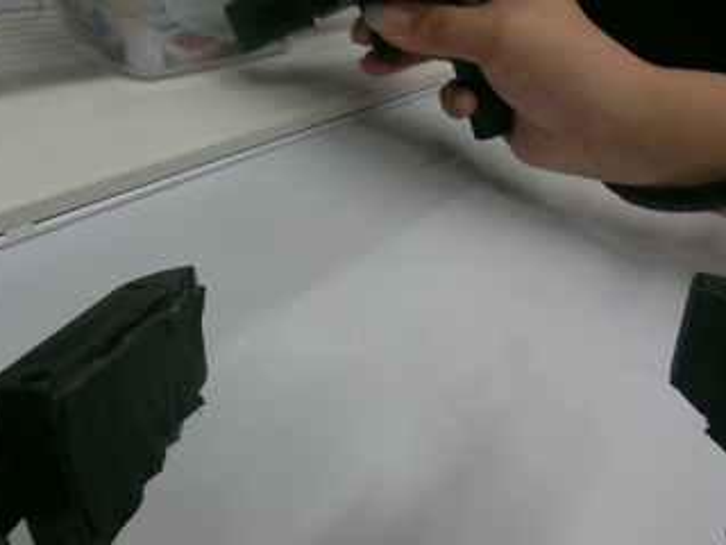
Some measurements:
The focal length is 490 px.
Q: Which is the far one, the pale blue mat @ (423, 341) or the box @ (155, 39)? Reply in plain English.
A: Of the two, the pale blue mat @ (423, 341) and the box @ (155, 39), the farther is the box.
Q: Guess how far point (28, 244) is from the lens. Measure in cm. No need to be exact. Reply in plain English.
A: Point (28, 244) has a depth from the camera of 20 cm.
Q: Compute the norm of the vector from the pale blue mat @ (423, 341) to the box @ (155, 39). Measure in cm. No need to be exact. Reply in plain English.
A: The vector from the pale blue mat @ (423, 341) to the box @ (155, 39) has a length of 20 cm.
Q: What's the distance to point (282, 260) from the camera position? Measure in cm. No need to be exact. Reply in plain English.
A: Relative to the camera, point (282, 260) sits at a depth of 22 cm.
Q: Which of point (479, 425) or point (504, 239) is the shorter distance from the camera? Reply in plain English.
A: Comparing point (479, 425) and point (504, 239), the smaller distance from the camera belongs to point (479, 425).
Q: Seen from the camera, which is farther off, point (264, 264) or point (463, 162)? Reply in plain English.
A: Between point (463, 162) and point (264, 264), the one that lies farther from the camera is point (463, 162).
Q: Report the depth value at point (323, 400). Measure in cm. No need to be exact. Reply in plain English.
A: From the lens, point (323, 400) is about 17 cm away.
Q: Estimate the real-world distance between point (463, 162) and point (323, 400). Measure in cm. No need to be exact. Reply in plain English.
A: Point (323, 400) lies at a distance from point (463, 162) of about 19 cm.
